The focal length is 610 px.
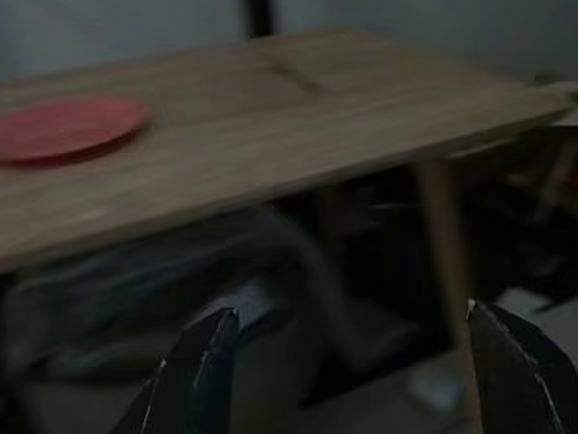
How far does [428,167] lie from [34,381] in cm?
60.1

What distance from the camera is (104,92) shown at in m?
0.86

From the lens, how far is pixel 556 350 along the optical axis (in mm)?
87

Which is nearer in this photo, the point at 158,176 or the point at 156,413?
the point at 156,413

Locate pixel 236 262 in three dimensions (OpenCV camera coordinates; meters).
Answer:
(-0.077, 0.068, 0.889)

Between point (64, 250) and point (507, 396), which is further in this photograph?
point (64, 250)

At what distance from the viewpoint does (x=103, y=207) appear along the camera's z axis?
0.55 meters

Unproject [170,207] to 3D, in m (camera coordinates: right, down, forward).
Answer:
(-0.106, -0.008, 0.542)

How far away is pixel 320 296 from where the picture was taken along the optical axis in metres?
1.03

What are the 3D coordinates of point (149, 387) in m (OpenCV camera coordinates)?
(-0.020, 0.024, 0.085)

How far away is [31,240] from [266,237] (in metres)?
0.49

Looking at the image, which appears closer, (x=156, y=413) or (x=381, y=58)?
(x=156, y=413)

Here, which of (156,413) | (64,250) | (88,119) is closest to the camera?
(156,413)

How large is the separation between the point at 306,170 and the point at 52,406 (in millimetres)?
517

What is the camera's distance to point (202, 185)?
1.895 feet

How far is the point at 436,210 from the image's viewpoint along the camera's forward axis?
807 mm

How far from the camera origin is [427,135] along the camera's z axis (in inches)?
25.84

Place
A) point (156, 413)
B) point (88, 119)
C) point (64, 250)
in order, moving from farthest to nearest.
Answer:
1. point (88, 119)
2. point (64, 250)
3. point (156, 413)

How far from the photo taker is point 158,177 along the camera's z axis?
59.8cm

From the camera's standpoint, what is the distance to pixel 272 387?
90.3 centimetres

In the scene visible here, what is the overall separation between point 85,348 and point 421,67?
612mm

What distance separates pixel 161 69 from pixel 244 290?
0.38 m

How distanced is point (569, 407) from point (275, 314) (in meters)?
0.80
